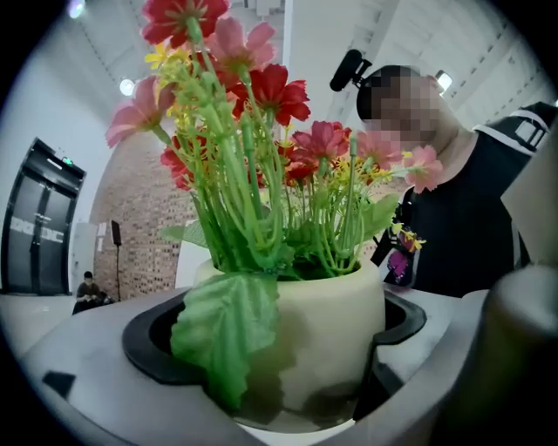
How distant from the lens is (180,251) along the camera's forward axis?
1.400 metres

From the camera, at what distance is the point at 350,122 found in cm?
124.4

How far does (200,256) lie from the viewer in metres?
1.395

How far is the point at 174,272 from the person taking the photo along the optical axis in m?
1.437

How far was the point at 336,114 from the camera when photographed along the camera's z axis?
1228 millimetres

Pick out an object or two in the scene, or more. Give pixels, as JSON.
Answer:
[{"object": "pot", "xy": [328, 322]}]

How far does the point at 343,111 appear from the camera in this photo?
119.8 cm

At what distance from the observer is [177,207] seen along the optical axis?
1.665 metres
